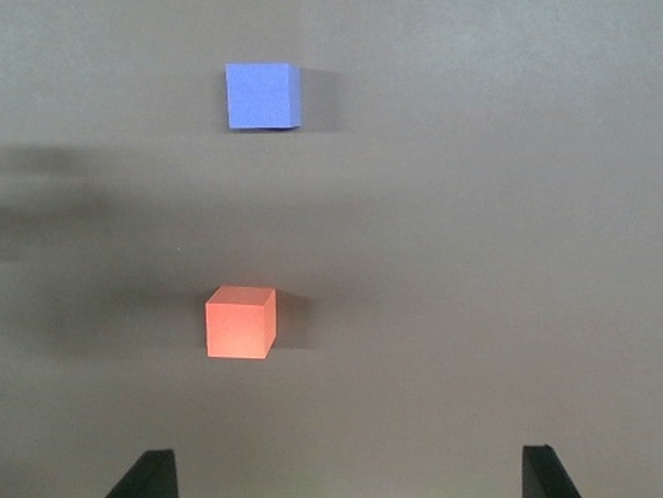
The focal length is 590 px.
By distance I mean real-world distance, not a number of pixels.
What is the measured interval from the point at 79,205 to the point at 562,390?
0.588 metres

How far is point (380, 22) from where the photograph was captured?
0.590 metres

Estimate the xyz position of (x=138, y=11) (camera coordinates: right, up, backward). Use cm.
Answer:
(-19.7, 24.5, -62.1)

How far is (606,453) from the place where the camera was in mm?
673

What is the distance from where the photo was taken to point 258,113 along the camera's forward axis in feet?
1.893

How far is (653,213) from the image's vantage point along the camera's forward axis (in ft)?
1.963

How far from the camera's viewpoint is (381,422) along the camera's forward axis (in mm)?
701

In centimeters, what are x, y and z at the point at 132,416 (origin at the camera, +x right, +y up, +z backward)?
(-24.0, -20.4, -74.1)

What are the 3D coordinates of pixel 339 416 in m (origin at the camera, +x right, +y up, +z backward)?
(0.010, -0.200, -0.706)

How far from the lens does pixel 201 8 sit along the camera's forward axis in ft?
2.006

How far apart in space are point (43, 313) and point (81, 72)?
0.929ft

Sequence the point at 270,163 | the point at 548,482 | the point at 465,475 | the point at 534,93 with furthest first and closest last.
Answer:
the point at 465,475, the point at 270,163, the point at 534,93, the point at 548,482

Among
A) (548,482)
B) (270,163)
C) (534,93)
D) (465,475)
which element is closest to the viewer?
(548,482)

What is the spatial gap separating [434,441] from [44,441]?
0.484 m

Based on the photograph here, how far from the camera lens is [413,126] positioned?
0.611 meters

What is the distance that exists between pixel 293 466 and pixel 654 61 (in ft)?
2.015

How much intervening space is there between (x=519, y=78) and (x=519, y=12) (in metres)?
0.064

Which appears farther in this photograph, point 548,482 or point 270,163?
point 270,163

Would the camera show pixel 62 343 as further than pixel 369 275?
Yes

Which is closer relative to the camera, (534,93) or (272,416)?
(534,93)

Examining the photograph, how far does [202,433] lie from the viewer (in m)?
0.735

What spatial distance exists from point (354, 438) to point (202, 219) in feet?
1.031

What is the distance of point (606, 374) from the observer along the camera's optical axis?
64.9 cm
